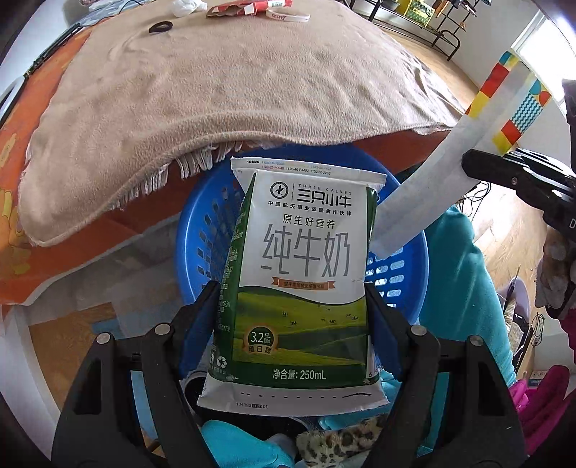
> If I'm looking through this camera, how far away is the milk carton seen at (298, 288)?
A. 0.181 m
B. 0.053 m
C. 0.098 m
C. 0.098 m
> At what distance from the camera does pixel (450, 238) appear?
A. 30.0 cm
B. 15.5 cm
A. 30.0 cm
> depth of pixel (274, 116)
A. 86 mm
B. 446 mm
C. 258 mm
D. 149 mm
D. 149 mm
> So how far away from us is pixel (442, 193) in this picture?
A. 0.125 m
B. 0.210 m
A. 0.125 m
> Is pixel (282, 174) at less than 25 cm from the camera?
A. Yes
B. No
A. Yes
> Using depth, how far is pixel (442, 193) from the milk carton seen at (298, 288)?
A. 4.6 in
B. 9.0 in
A. 4.6 in
